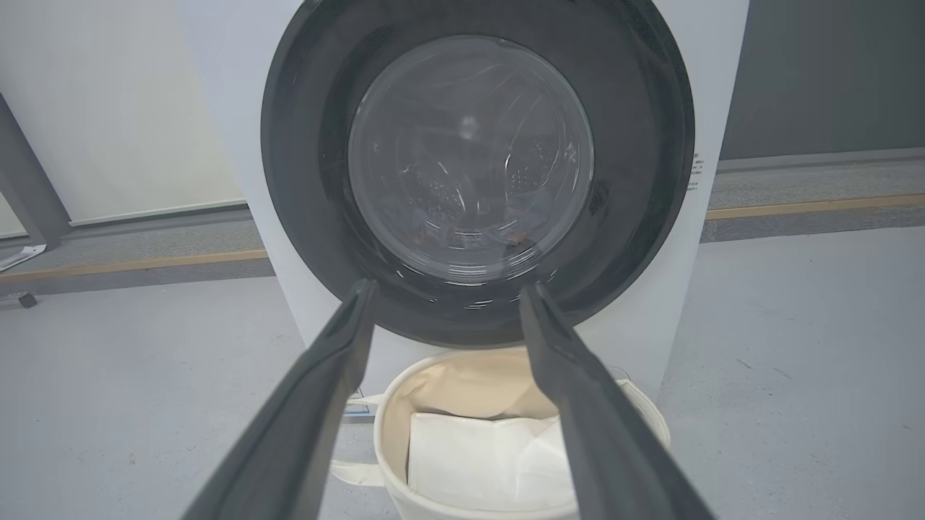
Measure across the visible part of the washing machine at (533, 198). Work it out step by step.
True size ~ 59.3 cm
Edge pixels: (246, 198), (708, 198)
Size in the image = 708 - 246 = 462 px
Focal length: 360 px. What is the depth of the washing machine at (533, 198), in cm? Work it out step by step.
Depth = focal length * true size / size in the image = 360 * 59.3 / 462 = 46.2 cm
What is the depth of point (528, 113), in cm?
41.5
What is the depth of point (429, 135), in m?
0.442
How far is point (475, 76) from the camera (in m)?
0.399
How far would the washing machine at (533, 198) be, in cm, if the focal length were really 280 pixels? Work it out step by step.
Depth = focal length * true size / size in the image = 280 * 59.3 / 462 = 35.9 cm
